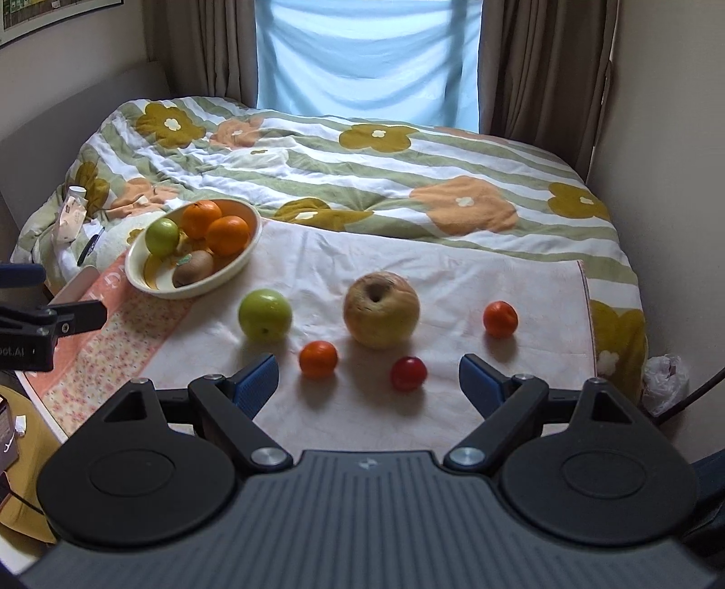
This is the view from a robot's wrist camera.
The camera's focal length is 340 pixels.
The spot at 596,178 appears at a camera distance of 44.7in.
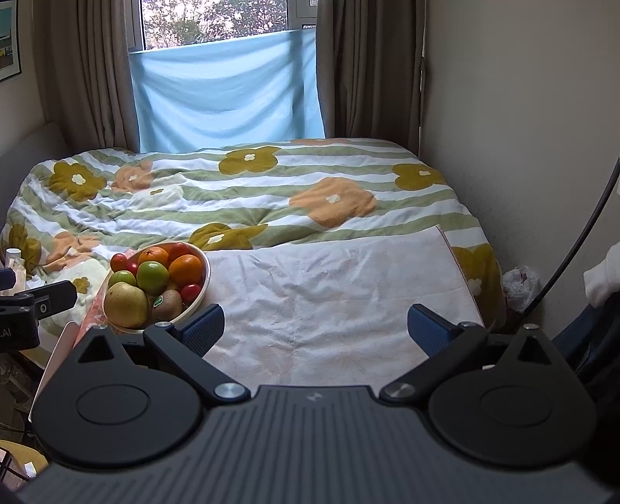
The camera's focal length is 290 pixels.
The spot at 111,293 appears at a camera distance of 13.2in.
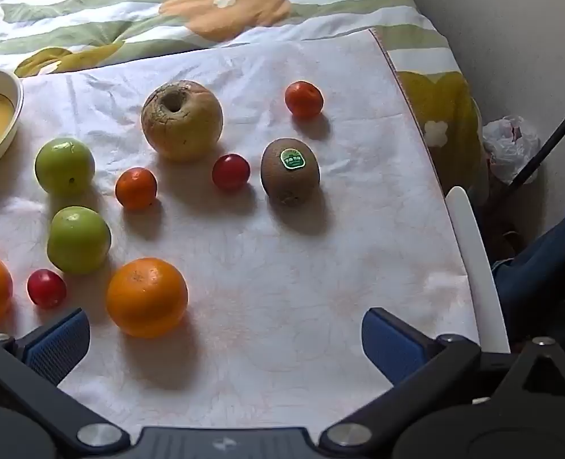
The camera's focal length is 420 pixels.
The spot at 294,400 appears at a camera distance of 11.1in.
